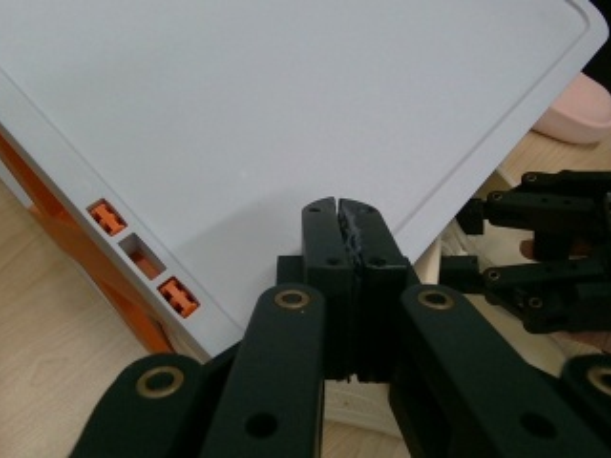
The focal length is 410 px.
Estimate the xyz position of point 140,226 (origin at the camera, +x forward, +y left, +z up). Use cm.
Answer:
(10.1, 4.1, 0.1)

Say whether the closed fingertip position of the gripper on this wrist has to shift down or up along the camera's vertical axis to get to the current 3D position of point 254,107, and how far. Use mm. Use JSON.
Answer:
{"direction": "up", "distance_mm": 43}

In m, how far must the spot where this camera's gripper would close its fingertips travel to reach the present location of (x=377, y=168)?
0.033

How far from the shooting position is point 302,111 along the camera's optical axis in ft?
0.423

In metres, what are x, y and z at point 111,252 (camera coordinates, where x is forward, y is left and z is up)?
(0.101, 0.048, -0.006)

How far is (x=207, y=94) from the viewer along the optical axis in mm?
122

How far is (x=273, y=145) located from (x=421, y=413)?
81mm

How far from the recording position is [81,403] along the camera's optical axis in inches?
8.84

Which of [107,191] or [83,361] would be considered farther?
[83,361]

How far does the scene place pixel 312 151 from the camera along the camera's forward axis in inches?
4.91

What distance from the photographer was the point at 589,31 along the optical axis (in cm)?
19.6

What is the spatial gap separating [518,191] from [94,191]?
218 millimetres

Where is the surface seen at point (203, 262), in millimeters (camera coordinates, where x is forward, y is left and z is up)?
(103, 26, -8)

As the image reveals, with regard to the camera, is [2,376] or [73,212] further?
[2,376]

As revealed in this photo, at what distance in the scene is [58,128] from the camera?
0.106 meters

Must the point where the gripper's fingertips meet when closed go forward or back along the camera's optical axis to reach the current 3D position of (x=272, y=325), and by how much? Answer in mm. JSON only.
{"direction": "back", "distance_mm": 46}

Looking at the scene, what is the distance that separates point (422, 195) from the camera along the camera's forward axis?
13.0 cm

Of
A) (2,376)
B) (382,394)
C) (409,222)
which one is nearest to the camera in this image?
(409,222)

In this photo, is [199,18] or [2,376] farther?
[2,376]

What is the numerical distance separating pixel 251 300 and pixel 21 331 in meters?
0.202

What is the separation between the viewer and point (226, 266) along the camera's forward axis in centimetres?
10.4

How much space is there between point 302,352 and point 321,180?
7.0cm

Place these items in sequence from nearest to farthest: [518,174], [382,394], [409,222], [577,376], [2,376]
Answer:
[577,376] < [409,222] < [2,376] < [382,394] < [518,174]

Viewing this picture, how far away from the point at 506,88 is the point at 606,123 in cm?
34.8

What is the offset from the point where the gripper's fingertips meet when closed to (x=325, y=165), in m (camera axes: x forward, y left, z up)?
(0.012, 0.002, 0.026)

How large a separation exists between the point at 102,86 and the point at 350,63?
0.080 meters

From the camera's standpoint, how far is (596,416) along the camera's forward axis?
5.2cm
